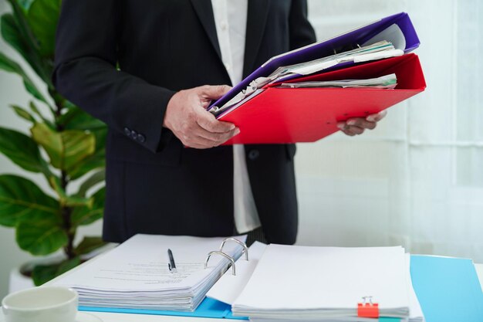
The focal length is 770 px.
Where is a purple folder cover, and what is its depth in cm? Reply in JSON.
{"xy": [329, 49], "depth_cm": 95.5}
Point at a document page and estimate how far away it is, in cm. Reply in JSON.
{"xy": [147, 264], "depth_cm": 102.8}
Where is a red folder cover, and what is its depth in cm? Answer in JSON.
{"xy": [322, 103], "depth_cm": 99.6}
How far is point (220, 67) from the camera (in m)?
1.223
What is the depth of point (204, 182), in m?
1.233
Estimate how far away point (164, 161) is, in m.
1.222
